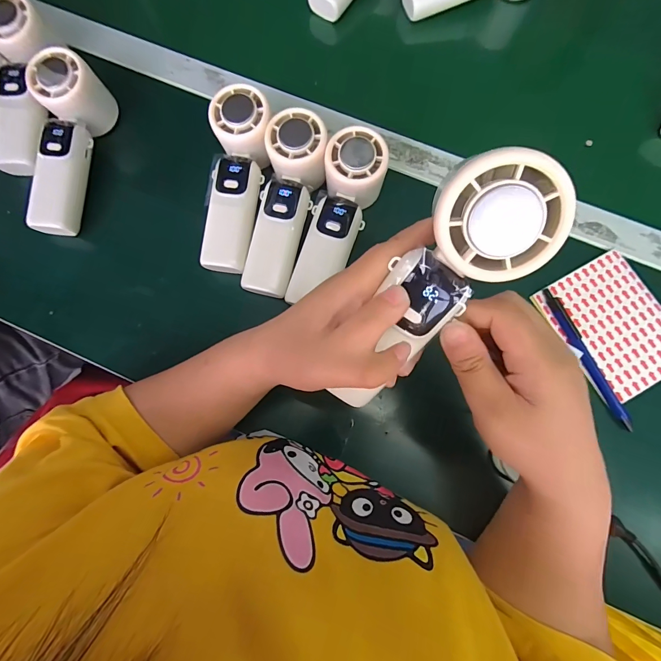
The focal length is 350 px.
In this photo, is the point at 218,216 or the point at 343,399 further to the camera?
the point at 218,216

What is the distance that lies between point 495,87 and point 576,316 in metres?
0.590

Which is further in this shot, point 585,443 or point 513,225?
point 585,443

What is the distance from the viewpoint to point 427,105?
69.7cm

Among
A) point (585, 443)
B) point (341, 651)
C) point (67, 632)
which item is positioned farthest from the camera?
point (585, 443)

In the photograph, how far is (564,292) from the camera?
1.097ft

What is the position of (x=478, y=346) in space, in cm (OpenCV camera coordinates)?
(8.0, 0.8, 19.1)

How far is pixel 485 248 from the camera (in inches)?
6.28

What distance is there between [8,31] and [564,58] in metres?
0.938

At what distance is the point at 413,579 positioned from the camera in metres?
0.195

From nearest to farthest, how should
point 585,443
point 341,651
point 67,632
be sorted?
point 67,632 < point 341,651 < point 585,443

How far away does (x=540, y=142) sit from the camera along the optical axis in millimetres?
665

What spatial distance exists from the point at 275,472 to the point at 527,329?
0.172 m

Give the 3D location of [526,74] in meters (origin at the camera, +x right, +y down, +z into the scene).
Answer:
(0.390, -0.510, 0.698)

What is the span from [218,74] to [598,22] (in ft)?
2.897

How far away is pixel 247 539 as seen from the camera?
0.187 meters

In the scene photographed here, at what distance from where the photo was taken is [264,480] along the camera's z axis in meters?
0.218

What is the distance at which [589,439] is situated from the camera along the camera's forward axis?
0.615ft

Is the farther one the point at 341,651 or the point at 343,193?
the point at 343,193

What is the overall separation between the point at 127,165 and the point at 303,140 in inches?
8.49

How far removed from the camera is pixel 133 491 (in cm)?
21.3

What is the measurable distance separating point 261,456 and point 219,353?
0.249 feet

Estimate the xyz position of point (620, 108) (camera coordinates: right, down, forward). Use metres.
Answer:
(0.510, -0.391, 0.617)
